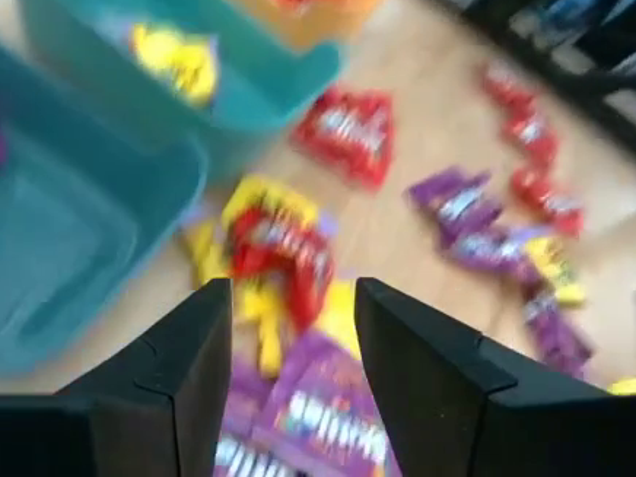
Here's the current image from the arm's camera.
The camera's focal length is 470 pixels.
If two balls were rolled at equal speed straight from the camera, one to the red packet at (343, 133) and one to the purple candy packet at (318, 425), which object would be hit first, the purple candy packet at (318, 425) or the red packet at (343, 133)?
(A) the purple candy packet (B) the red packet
(A) the purple candy packet
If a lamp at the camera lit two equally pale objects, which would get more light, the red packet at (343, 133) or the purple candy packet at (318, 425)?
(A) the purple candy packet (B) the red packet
(A) the purple candy packet
